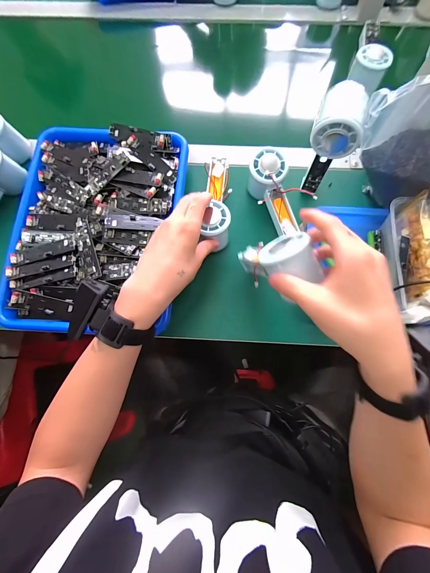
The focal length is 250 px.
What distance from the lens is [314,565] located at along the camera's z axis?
0.216m

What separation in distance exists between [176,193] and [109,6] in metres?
0.517

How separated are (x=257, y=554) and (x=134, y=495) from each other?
151mm

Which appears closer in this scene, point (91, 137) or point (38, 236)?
point (38, 236)

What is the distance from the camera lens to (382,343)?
0.639ft

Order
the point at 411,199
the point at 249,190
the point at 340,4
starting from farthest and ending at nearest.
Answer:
1. the point at 340,4
2. the point at 249,190
3. the point at 411,199

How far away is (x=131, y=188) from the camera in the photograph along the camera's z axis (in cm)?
39.1

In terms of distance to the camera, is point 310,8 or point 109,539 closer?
point 109,539

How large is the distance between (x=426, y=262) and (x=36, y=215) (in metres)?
0.546

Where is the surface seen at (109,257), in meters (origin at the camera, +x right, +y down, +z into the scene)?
(-0.155, -0.042, 0.382)

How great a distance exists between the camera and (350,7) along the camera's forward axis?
0.518 m

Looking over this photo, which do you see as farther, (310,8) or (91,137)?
(310,8)

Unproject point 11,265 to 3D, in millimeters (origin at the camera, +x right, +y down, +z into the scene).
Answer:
(-294, -30, 382)

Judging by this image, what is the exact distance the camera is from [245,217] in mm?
433

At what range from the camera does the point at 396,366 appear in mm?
199

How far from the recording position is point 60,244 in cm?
38.8

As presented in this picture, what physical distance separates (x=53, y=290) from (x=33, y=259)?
57 millimetres

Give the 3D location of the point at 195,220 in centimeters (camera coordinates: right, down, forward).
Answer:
(-2.2, -8.0, 31.0)

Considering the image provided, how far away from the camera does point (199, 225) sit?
1.029 ft

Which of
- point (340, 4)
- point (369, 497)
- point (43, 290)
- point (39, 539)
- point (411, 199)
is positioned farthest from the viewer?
point (340, 4)

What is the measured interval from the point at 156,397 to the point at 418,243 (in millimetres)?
504

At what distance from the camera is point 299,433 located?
15.16 inches

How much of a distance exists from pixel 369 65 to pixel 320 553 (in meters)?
0.666
